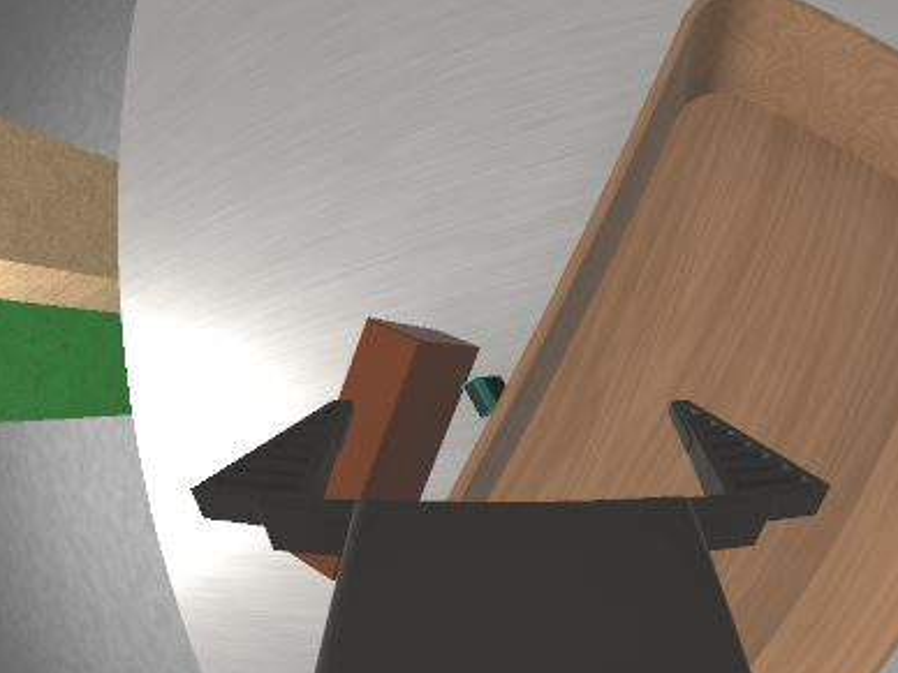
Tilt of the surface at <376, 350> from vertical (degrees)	90
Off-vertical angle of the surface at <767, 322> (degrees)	90
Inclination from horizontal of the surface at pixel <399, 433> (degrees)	90
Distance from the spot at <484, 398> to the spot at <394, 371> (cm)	4.3
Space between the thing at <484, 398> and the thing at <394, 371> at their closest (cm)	1.1
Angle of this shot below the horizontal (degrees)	71
